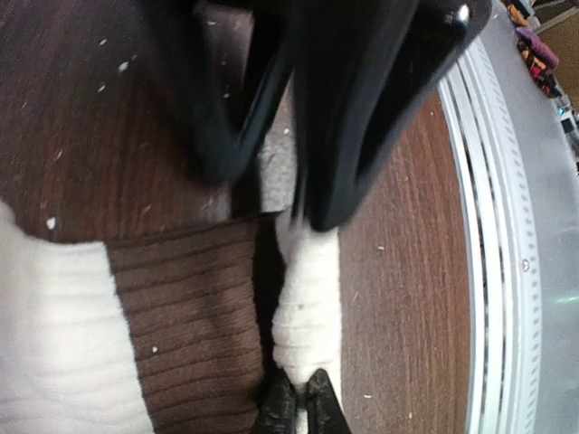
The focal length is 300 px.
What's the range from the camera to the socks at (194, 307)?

About 86 millimetres.

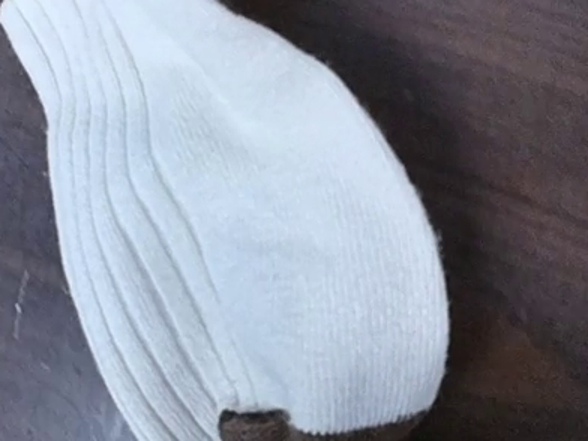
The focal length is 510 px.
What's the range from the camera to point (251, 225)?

About 89 millimetres.

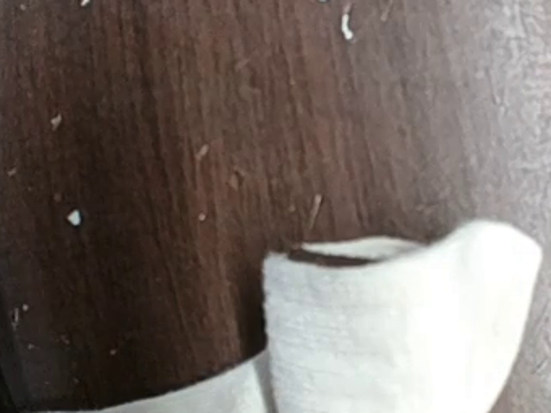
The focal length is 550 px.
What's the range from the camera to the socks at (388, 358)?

About 71 millimetres.

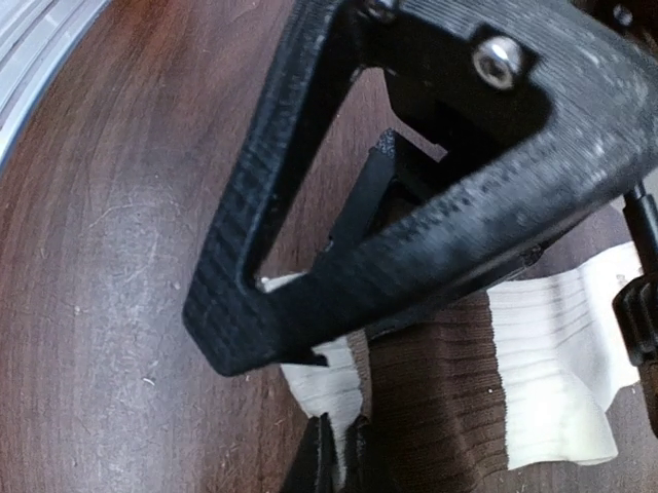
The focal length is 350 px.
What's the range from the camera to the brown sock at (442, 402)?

About 105 millimetres.

